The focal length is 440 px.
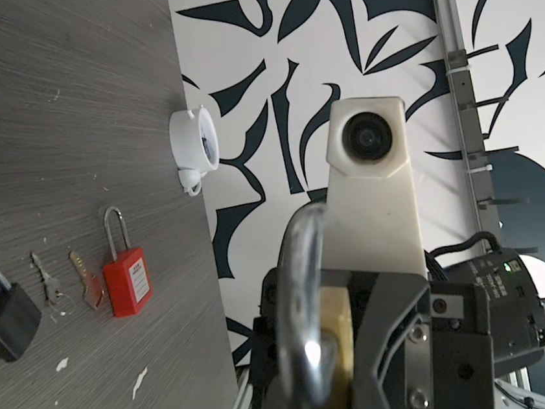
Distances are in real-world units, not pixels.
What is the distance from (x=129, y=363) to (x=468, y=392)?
0.325 metres

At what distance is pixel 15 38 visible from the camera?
0.327m

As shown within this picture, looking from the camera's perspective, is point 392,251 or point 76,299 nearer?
point 392,251

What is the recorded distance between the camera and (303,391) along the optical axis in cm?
8.1

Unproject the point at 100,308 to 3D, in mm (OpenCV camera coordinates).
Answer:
(-137, 77, 386)

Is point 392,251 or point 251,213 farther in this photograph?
point 251,213

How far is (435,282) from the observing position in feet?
0.636

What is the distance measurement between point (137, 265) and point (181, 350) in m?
0.158

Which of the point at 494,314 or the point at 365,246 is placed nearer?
the point at 365,246

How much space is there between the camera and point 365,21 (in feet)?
2.295

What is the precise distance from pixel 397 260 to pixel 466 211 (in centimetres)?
58.0

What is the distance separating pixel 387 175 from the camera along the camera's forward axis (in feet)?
0.596

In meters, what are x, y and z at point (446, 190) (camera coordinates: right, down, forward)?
(0.298, -0.023, 0.708)

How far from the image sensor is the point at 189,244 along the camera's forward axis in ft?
1.990

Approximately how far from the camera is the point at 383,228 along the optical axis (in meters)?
0.194

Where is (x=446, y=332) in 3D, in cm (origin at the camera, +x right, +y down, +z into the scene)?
(7.3, 4.9, 17.8)

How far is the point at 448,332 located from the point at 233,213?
60.3 cm

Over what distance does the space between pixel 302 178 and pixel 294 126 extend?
85 millimetres

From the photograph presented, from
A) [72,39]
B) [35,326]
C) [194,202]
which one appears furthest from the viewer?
[194,202]

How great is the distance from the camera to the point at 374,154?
0.183 metres

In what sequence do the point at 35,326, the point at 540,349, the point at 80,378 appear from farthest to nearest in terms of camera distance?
1. the point at 80,378
2. the point at 35,326
3. the point at 540,349

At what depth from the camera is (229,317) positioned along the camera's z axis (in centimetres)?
78.7

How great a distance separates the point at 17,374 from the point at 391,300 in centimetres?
24.5
